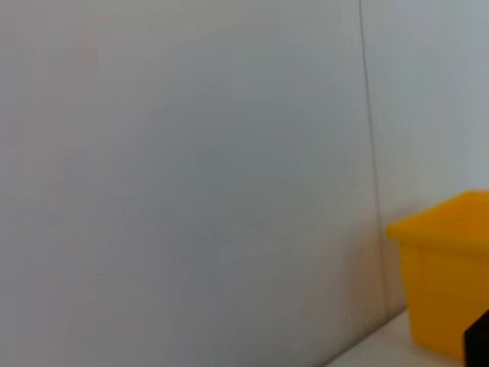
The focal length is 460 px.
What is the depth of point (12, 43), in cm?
27.5
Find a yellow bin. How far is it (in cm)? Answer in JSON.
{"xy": [444, 241], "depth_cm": 39.5}
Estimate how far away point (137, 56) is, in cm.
32.1
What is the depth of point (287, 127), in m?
0.410
